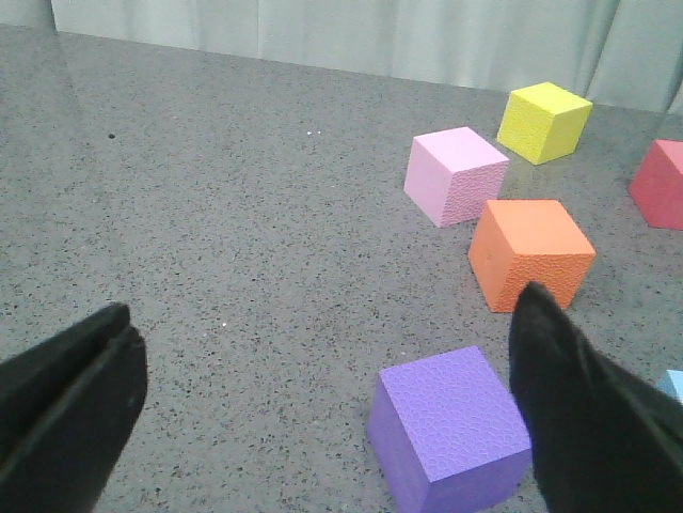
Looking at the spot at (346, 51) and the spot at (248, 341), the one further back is the spot at (346, 51).
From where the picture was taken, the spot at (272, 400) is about 0.32 meters away.
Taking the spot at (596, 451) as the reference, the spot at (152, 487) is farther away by 0.20 meters.
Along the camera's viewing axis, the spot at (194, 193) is 0.47 meters out.
